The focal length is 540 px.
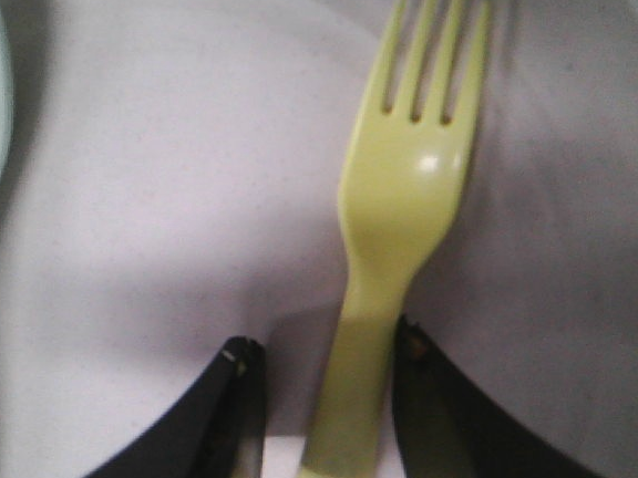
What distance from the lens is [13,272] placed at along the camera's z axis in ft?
0.429

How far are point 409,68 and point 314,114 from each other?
22 mm

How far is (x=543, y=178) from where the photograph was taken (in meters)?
0.117

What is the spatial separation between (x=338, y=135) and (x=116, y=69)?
0.051 meters

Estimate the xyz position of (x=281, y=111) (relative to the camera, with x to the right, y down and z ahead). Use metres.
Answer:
(-0.008, -0.028, 0.118)

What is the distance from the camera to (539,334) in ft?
0.401

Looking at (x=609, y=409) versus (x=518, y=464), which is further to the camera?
(x=609, y=409)

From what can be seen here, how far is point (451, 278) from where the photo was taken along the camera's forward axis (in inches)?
4.80

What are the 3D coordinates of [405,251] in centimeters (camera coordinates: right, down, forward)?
(1.8, 0.3, 11.4)

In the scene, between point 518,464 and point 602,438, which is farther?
point 602,438

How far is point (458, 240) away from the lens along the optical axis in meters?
0.120

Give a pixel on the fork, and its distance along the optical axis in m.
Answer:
[409, 194], 0.112 m

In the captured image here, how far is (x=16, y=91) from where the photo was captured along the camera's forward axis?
0.121m

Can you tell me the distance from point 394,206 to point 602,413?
0.067 meters

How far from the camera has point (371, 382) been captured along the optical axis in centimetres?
11.8

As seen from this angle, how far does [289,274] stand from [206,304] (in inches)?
0.83

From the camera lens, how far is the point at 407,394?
11.0 cm

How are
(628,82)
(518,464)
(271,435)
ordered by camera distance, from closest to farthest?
(518,464) → (628,82) → (271,435)
